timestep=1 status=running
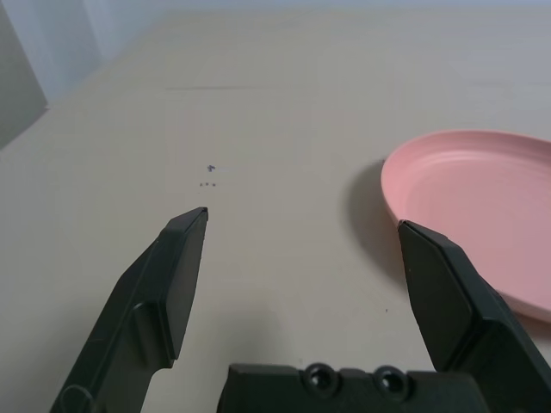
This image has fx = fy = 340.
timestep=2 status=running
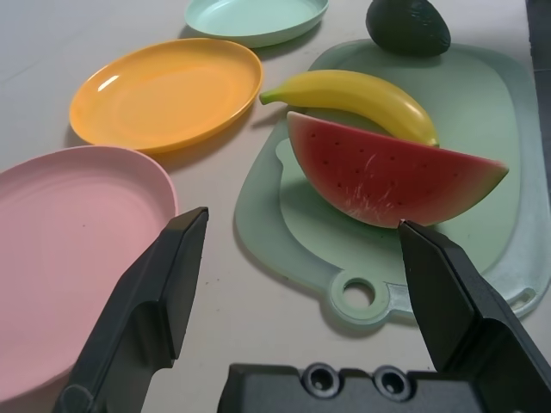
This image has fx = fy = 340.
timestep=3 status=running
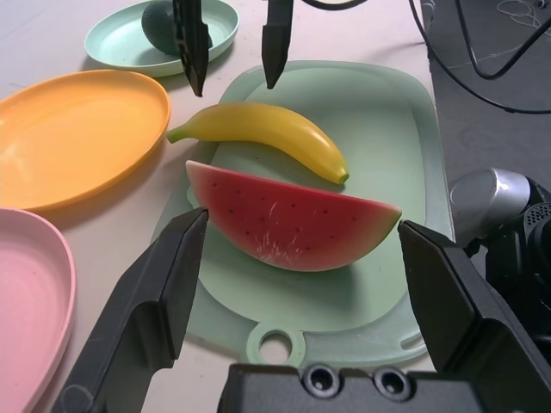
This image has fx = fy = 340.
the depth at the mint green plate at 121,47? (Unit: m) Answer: About 0.45 m from the camera.
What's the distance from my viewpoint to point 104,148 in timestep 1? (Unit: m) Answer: Somewhere near 0.33 m.
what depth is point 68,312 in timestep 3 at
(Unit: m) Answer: 0.19 m from the camera.
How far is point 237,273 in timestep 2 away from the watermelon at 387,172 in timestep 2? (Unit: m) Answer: The distance is about 0.12 m.
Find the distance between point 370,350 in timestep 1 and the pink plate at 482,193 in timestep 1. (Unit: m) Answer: Around 0.15 m.
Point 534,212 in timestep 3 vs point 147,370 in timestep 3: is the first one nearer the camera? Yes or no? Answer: No
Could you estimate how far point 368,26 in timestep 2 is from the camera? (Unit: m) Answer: 0.38 m from the camera.
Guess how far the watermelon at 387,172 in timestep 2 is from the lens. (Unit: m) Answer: I'd say 0.20 m.
